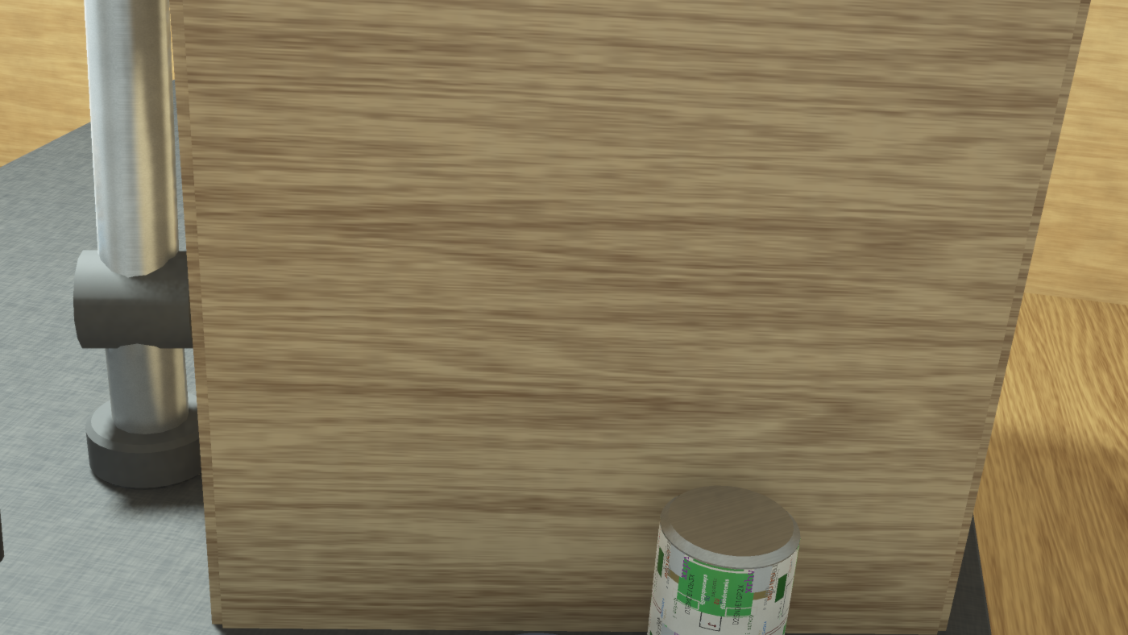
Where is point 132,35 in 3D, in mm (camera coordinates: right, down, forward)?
(-263, -172, 786)

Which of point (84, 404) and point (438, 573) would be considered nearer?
point (438, 573)

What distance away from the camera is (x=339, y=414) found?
69.0cm

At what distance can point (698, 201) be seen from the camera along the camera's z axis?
2.136 feet

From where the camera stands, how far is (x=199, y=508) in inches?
33.55

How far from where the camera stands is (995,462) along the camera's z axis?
7.925ft

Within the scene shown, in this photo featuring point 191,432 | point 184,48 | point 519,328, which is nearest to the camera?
point 184,48

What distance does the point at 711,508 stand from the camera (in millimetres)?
689

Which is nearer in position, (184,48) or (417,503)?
(184,48)

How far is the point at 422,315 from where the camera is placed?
668 mm

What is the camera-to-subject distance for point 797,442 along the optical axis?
0.715 m

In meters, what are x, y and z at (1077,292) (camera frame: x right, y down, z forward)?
(1.256, -0.060, 3.155)

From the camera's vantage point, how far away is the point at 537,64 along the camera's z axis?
616 millimetres

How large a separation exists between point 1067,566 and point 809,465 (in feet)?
5.240

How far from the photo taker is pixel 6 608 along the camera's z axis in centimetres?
74.9

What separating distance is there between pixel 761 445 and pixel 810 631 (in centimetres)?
13.6

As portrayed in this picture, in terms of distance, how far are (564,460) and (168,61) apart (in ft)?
1.182

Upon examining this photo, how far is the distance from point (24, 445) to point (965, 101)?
26.35 inches

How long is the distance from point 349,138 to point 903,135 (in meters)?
0.274

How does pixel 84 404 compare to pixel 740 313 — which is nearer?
pixel 740 313

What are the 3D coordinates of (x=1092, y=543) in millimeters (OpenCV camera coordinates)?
(897, 383, 2190)

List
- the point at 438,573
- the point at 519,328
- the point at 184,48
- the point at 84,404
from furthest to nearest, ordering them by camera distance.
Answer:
1. the point at 84,404
2. the point at 438,573
3. the point at 519,328
4. the point at 184,48

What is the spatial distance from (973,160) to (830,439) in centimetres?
17.1
